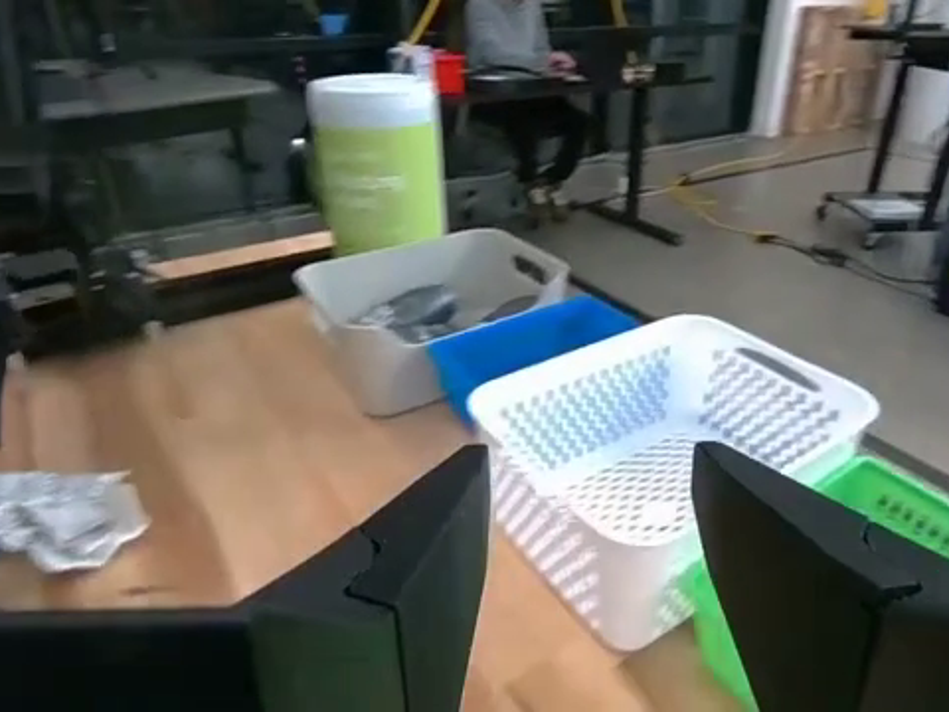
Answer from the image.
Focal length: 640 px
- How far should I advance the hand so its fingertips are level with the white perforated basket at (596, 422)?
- 28.9cm or so.
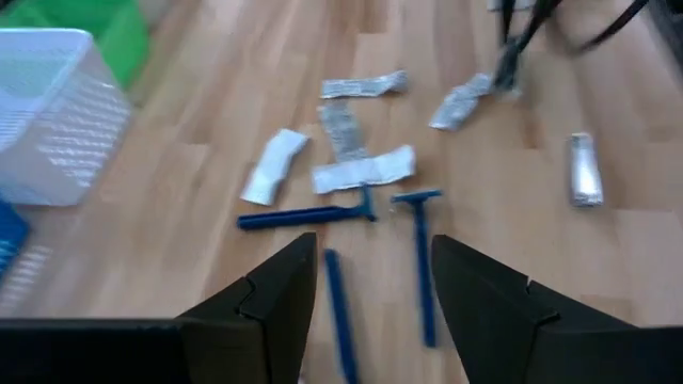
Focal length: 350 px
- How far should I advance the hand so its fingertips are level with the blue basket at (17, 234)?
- 16.6cm or so.
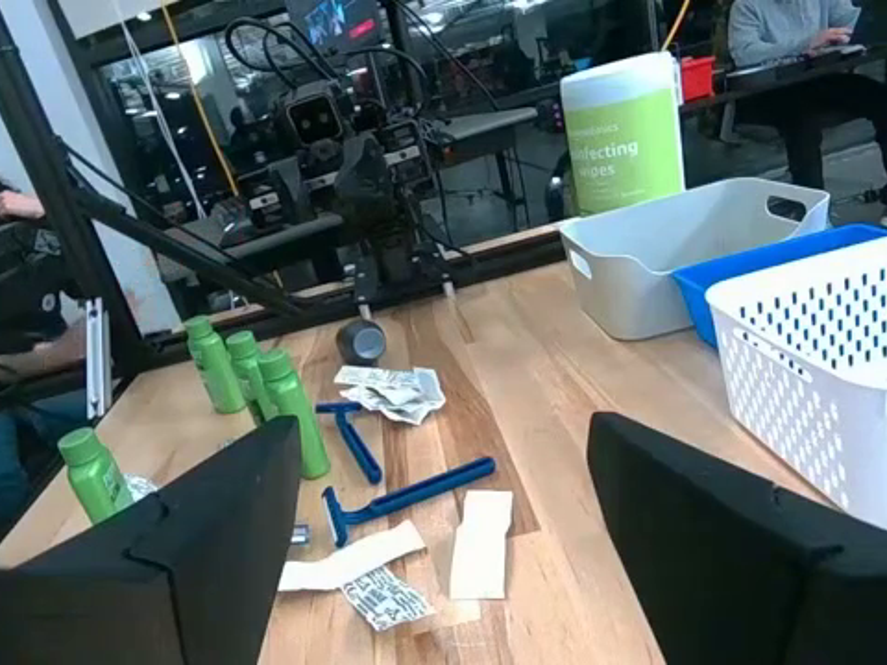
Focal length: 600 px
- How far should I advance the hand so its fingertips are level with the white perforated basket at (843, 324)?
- 25.7cm or so.
